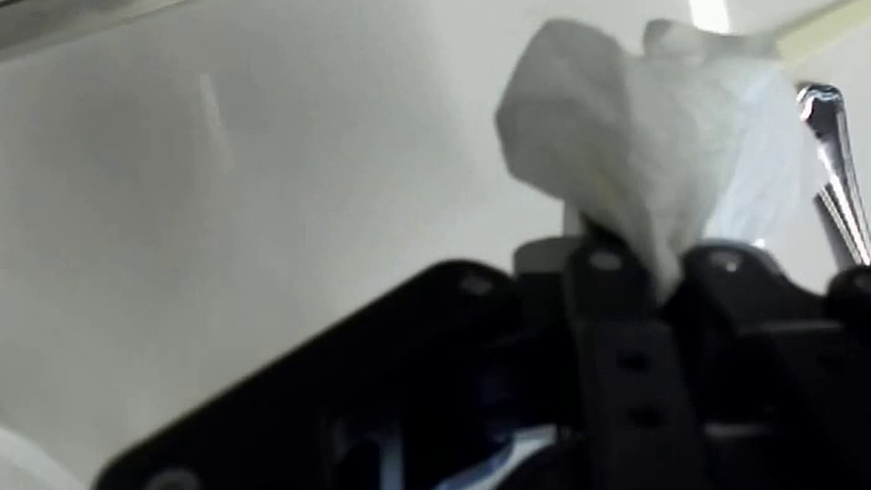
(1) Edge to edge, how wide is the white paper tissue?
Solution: 0.052 metres
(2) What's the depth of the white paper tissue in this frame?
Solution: 0.140 metres
